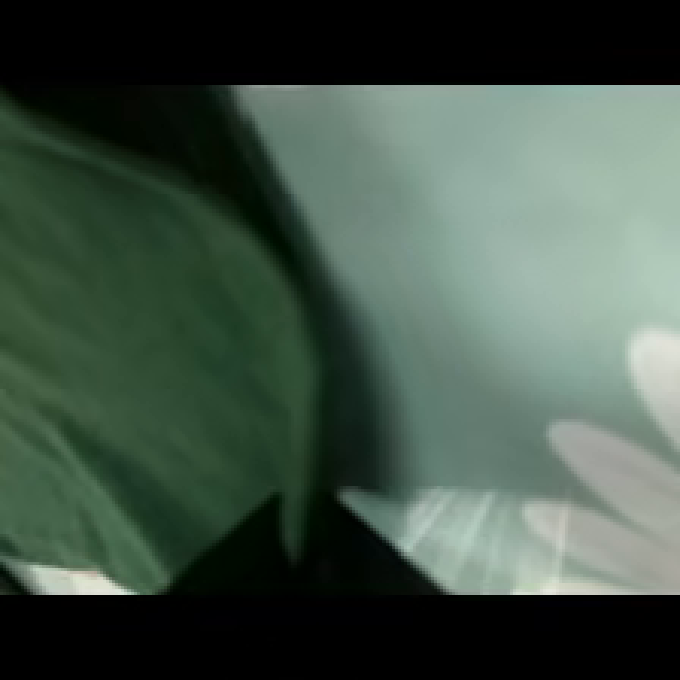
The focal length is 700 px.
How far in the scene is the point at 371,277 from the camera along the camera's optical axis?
129 mm

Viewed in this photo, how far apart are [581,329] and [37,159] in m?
0.116

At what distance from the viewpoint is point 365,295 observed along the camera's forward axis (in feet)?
0.435

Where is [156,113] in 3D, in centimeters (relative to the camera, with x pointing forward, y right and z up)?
(12.9, -2.6, 4.9)

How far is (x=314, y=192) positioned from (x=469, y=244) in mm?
30

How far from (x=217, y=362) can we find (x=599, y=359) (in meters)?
0.080

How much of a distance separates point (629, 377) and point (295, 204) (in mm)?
64

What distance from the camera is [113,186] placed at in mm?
143

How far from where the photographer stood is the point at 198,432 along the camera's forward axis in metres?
0.175

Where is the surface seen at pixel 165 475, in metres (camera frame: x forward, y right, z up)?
(0.195, -0.036, -0.027)

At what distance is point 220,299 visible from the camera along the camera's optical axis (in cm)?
14.4

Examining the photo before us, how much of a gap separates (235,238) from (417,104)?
1.73 inches

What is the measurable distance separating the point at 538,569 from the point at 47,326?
13.5 cm

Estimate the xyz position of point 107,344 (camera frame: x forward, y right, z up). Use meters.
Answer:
(0.175, -0.047, 0.009)

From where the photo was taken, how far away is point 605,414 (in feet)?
0.382

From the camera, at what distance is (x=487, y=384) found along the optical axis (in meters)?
0.128

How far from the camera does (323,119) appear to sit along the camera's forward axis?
115 millimetres

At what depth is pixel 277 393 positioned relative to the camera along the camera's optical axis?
0.495ft

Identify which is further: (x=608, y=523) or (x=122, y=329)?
(x=122, y=329)

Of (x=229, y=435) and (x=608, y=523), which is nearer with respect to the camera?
(x=608, y=523)

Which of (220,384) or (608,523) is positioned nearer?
(608,523)
